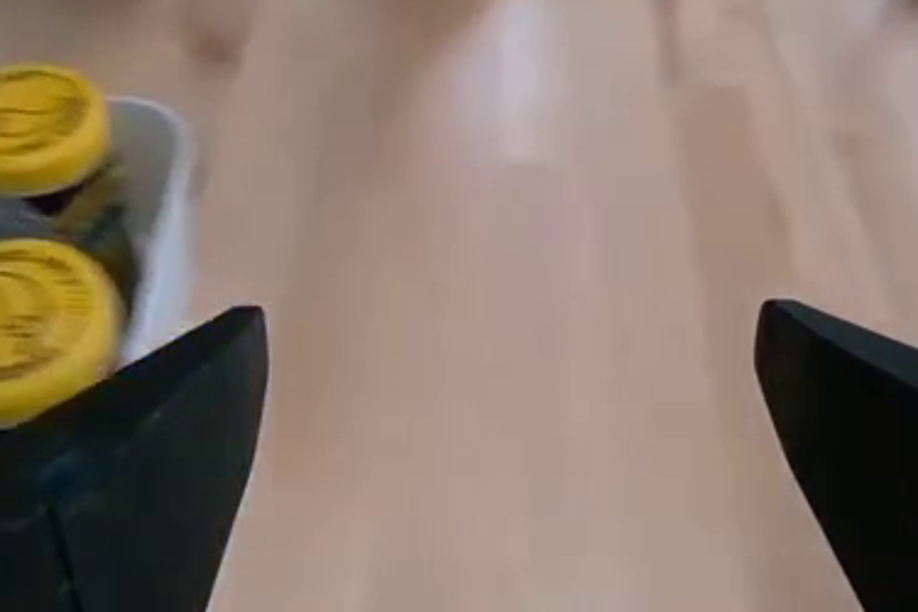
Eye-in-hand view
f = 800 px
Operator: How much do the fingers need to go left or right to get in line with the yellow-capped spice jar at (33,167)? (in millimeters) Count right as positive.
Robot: -124
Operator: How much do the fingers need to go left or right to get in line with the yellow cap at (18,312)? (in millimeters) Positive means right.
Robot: -111
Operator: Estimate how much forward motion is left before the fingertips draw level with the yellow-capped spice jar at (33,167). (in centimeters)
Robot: 12
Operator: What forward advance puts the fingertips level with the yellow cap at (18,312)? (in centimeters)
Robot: 8
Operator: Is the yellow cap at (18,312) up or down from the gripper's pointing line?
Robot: down
